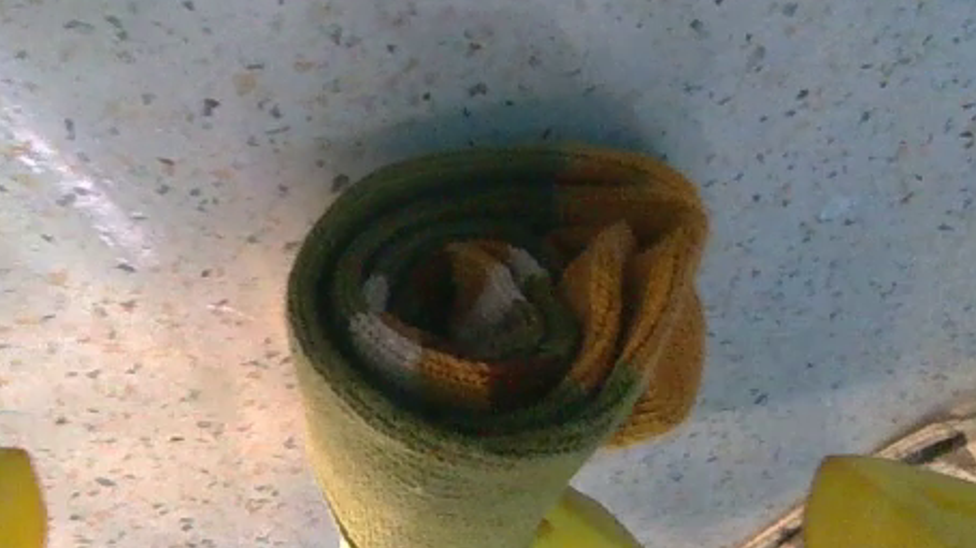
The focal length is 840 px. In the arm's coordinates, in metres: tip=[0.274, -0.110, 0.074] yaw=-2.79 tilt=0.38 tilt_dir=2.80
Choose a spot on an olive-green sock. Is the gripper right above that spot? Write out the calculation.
Olive-green sock: pixel (474, 364)
Where the gripper would land: (306, 150)
Error right in the picture ≈ 0.015 m
Error up in the picture ≈ -0.010 m
Picture right, in the arm's axes = (cos(yaw), sin(yaw)) = (cos(-2.79), sin(-2.79)) = (-0.939, -0.344)
Picture up, in the arm's axes = (-sin(yaw), cos(yaw)) = (0.344, -0.939)
Move = error right × picture right + error up × picture up = 0.015 × (-0.939, -0.344) + (-0.010) × (0.344, -0.939) = (-0.018, 0.004) m
Target = tip + move = (0.274, -0.110) + (-0.018, 0.004) = (0.256, -0.106) m
Distance to move = √((-0.018)² + 0.004²) = 0.018 m
Lined up (within 0.02 m)? 0.018 < 0.02, so yes
